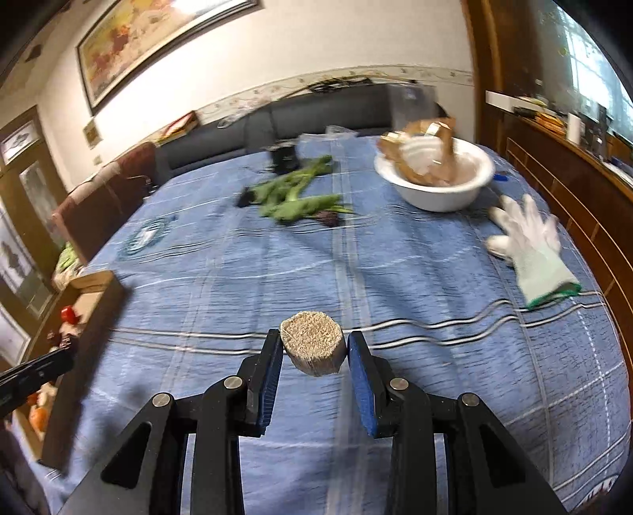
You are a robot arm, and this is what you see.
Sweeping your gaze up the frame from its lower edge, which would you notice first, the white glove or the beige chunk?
the beige chunk
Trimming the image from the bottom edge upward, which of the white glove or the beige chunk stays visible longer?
the white glove
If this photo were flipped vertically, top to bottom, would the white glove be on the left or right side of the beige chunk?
right
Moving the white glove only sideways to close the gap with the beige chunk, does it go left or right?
left
